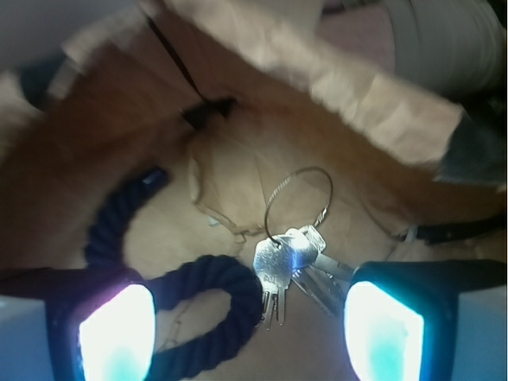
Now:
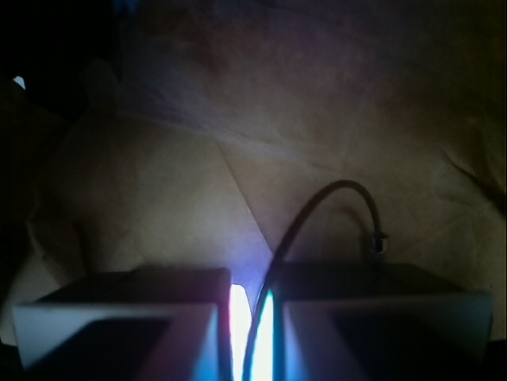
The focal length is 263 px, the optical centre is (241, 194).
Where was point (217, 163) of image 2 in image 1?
[252, 163]
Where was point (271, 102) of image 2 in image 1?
[280, 145]
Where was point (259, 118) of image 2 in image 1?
[274, 150]
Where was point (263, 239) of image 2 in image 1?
[263, 197]
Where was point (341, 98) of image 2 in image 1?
[307, 151]
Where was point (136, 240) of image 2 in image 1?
[213, 184]
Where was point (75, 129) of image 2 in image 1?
[196, 133]
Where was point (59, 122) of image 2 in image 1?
[191, 128]
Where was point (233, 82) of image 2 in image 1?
[267, 134]
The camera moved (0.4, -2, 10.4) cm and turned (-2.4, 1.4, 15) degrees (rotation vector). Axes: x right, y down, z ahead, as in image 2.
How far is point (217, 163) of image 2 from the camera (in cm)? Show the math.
Match in image 1: (252, 163)
Lens distortion: small
With the camera's turn undone = (252, 163) rotated by (2.4, -1.4, -15) degrees = (236, 151)
Disparity in x = 236 − 217 = 19 px
Pixels from centre = 236 − 241 = -5 px
Depth = (focal length × move right − pixels from centre × move ahead) / disparity = (263 × 0.4 − (-5) × 10.4) / 19 = (105.2 − (-52)) / 19 = 157.2 / 19 = 8.3 cm
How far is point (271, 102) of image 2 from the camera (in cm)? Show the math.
Match in image 1: (280, 145)
Lens distortion: small
With the camera's turn undone = (280, 145) rotated by (2.4, -1.4, -15) degrees = (258, 126)
Disparity in y = 126 − 102 = 24 px
Pixels from centre = 126 − 194 = -68 px
Depth = (focal length × move down − pixels from centre × move ahead) / disparity = (263 × (-2) − (-68) × 10.4) / 24 = (-526 − (-707.2)) / 24 = 181.2 / 24 = 7.5 cm
